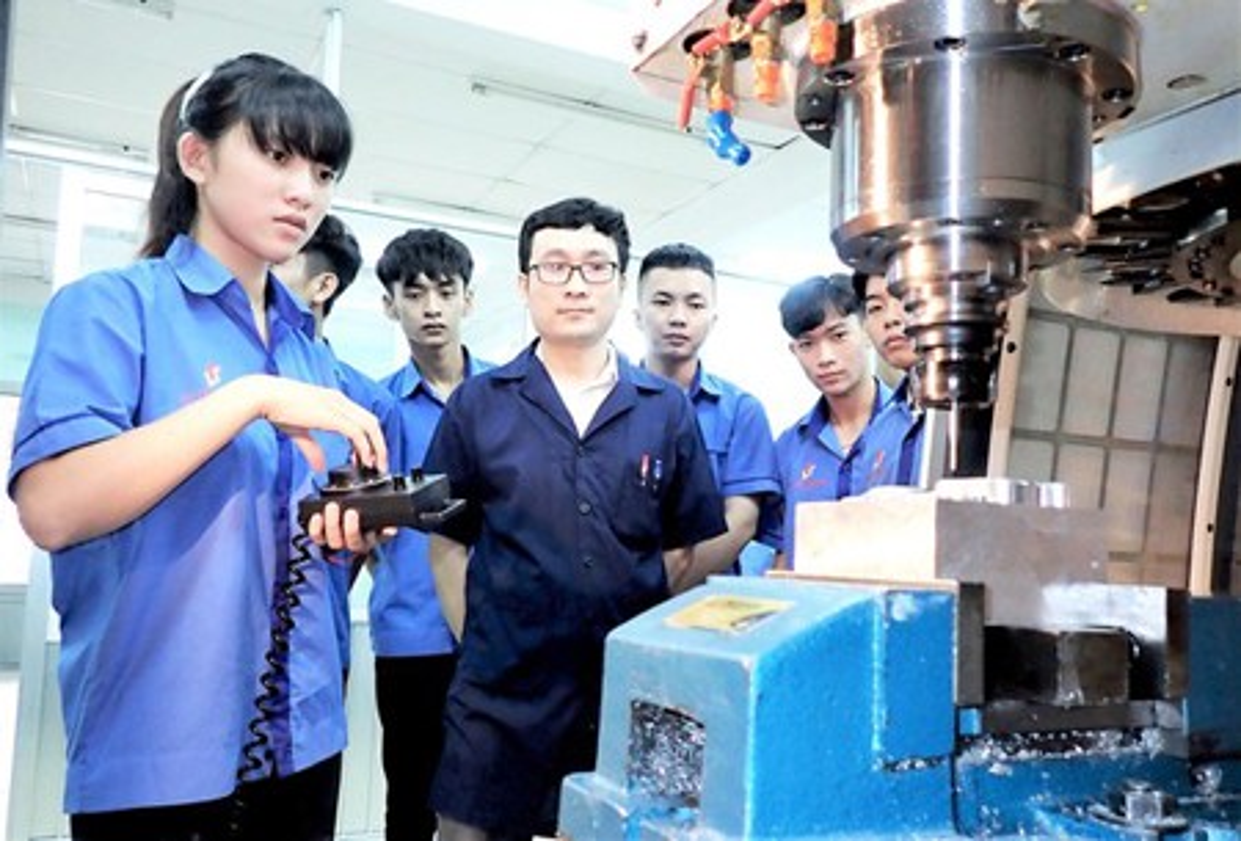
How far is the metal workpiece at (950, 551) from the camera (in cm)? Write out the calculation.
Opposite edges: (793, 533), (1108, 561)
True span ≈ 21.2 cm
Span in pixels = √((1108 − 793)² + (561 − 533)²) = 316 px
Focal length ≈ 1000 px
Distance from the camera = focal length × true span ÷ span in pixels = 1000 × 21.2 ÷ 316 = 67.1 cm
